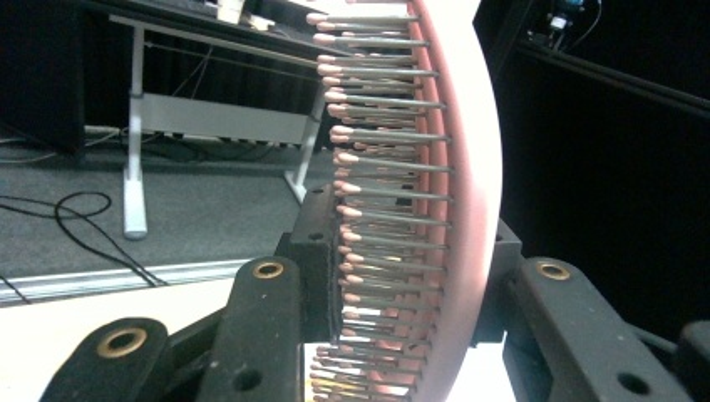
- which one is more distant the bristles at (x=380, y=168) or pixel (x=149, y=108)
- Pixel (x=149, y=108).
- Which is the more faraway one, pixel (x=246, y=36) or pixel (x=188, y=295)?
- Pixel (x=246, y=36).
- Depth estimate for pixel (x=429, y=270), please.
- About 77 mm.
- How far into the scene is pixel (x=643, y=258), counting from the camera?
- About 977 mm.
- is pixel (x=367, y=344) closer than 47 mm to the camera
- No.
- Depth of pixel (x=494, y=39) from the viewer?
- About 1260 mm.
